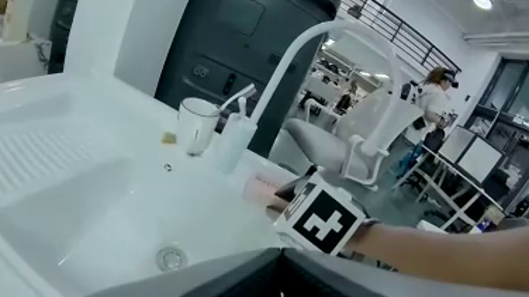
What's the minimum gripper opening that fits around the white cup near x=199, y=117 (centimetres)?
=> ~7.1cm
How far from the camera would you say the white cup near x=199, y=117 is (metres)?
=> ~0.357m
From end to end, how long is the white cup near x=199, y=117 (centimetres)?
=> ~10.8cm
